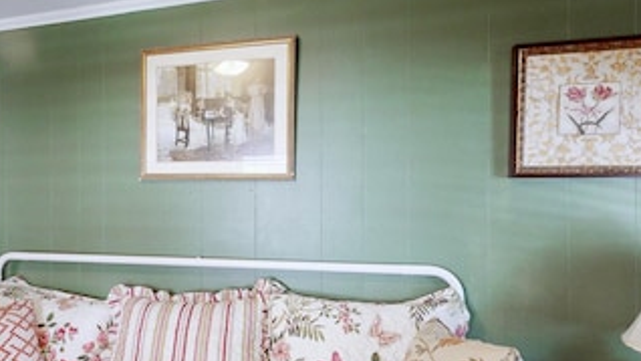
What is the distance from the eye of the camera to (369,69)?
7.45ft

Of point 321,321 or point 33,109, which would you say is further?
point 33,109

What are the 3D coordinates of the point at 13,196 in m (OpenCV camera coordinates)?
(-1.58, 0.08, 2.51)

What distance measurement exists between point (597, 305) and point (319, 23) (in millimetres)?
1463

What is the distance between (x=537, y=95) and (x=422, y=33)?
47cm

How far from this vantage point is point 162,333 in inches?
79.1

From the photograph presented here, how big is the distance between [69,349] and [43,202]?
32.6 inches

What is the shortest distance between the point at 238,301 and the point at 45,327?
2.76ft

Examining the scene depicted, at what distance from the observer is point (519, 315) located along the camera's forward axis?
2.16 meters

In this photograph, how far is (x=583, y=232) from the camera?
7.03ft

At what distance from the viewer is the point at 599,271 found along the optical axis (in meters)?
2.13

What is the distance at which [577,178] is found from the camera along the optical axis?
2153mm

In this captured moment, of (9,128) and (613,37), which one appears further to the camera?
(9,128)

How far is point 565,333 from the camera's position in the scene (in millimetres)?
2135

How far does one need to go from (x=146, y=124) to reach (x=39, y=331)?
1027 millimetres

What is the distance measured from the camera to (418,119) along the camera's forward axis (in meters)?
2.24

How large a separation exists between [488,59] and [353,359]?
1213 mm

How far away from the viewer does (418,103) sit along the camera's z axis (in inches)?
88.2

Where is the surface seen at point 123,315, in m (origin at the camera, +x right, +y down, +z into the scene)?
(-0.81, 0.55, 2.08)

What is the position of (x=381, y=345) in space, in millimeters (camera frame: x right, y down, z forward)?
(196, 581, 1956)
